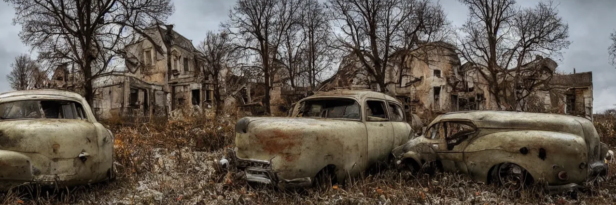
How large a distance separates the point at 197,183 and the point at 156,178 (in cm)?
89

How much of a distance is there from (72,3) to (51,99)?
10812 millimetres

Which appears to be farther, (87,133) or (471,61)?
(471,61)

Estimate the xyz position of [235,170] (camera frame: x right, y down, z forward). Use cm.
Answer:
(-114, 106, 626)

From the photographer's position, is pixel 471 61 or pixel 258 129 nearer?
pixel 258 129

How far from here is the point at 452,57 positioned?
104 ft

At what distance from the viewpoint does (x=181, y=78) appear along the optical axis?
106 feet

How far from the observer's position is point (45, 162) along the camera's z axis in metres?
5.30

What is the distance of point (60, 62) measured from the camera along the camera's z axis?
50.3 feet

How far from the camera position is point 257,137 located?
590cm

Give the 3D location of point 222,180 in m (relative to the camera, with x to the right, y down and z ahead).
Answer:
(-1.40, 1.28, 6.52)

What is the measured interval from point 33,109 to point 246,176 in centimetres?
356

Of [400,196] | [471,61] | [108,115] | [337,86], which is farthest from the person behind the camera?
[108,115]

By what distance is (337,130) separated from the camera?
19.8ft

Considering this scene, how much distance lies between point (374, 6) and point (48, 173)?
55.8 ft

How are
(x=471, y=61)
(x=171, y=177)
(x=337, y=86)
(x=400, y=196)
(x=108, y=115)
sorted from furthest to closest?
(x=108, y=115), (x=337, y=86), (x=471, y=61), (x=171, y=177), (x=400, y=196)

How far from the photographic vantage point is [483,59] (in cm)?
1940

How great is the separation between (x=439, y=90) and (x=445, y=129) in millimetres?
24438

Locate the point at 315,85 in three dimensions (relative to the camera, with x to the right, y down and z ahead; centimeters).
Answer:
(57, -121, 2880)

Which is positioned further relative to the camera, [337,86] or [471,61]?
[337,86]

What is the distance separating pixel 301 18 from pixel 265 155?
2012 cm

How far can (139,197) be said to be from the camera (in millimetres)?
5525

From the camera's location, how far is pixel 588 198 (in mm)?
5843
